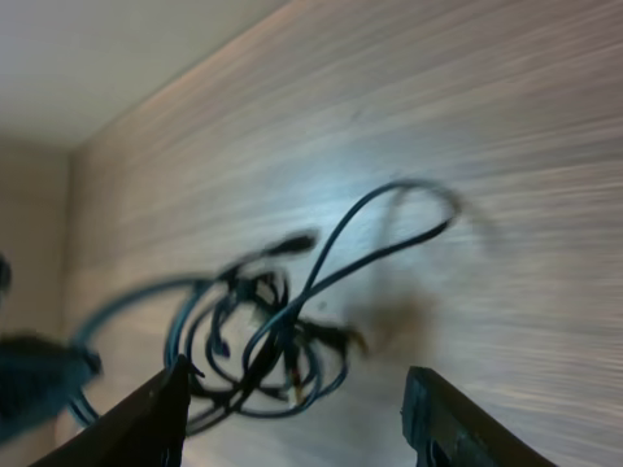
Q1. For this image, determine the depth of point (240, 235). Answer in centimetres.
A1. 48.1

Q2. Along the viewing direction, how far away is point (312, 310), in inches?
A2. 15.6

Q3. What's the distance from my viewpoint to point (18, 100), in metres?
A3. 0.705

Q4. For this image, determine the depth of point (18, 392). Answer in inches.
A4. 9.5

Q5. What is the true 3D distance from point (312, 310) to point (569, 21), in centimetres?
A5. 29.2

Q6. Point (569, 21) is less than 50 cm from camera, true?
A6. yes

